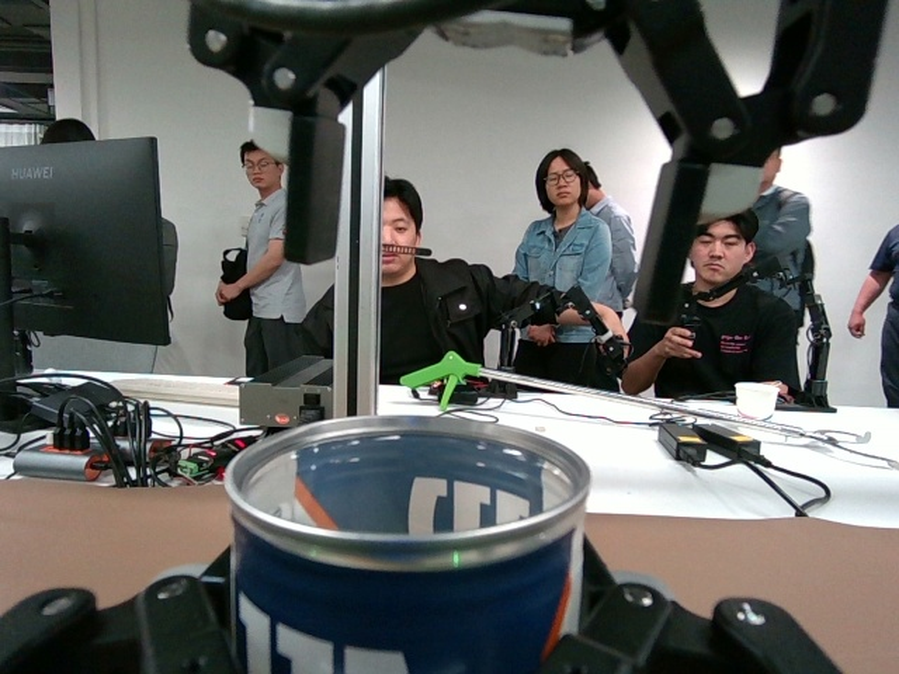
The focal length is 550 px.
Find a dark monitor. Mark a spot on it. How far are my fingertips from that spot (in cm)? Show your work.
Where the fingertips would meet: at (419, 548), depth ≈ 16.4 cm
Dark monitor: at (79, 202), depth ≈ 84.1 cm
Ahead = object depth − fingertip depth = 84.1 − 16.4 = 67.7 cm
Right of the fingertips ≈ -57.4 cm
Down from the fingertips ≈ -28.1 cm
Distance = √(ahead² + right² + down²) = √(67.7² + (-57.4)² + (-28.1)²) = 93.1 cm
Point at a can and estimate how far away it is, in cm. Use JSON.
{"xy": [408, 544], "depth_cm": 8.1}
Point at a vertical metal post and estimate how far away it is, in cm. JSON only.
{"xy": [357, 287], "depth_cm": 53.1}
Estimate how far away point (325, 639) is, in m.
0.084
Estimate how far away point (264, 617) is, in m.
0.090
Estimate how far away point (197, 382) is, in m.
1.168
